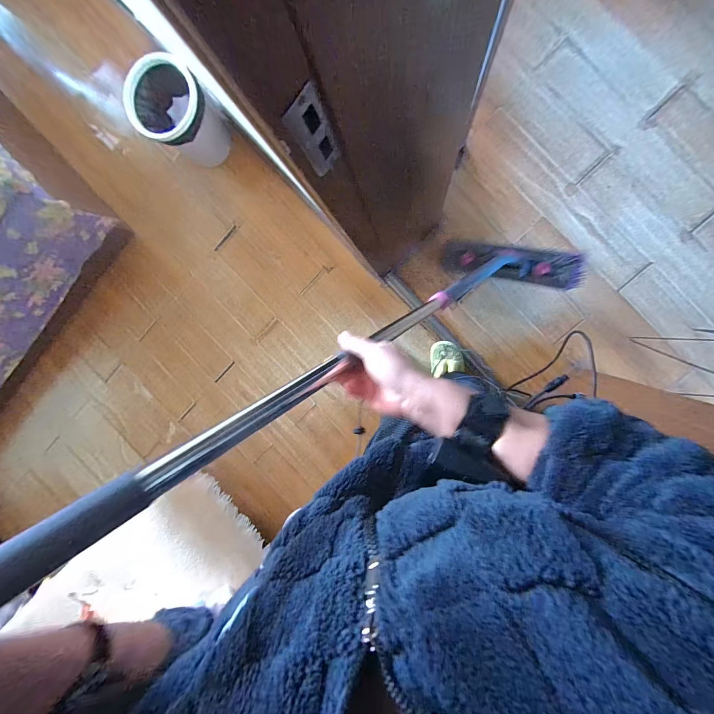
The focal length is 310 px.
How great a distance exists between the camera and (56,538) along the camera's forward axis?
179 millimetres

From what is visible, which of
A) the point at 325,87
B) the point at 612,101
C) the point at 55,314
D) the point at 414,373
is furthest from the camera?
the point at 55,314

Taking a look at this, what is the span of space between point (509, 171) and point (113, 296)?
185.4 centimetres

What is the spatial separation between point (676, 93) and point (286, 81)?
4.569 ft

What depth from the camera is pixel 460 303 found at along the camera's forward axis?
1304 mm

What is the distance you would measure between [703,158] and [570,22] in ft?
2.27

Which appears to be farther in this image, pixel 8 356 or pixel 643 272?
pixel 8 356

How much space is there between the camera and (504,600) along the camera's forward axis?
5.16 inches

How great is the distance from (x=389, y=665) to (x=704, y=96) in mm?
1919

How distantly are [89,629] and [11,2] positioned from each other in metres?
2.80

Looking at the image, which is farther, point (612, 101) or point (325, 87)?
point (612, 101)

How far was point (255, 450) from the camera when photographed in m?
1.51

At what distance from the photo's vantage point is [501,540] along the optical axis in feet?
0.49

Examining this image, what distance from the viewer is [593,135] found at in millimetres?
1169

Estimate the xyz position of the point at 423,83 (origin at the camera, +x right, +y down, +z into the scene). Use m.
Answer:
(0.209, -0.864, 0.986)

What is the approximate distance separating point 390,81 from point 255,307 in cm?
96.3

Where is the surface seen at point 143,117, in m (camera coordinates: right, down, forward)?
(-0.753, -0.844, 1.102)

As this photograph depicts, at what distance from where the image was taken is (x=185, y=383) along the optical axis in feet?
5.00

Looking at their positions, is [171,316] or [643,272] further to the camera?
[171,316]

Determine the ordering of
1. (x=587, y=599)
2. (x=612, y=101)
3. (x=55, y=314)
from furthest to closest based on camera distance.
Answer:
(x=55, y=314), (x=612, y=101), (x=587, y=599)

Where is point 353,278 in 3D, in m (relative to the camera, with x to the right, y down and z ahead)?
(-0.016, -0.333, 1.325)

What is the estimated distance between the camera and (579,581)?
0.432ft

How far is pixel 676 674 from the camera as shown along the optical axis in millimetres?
104
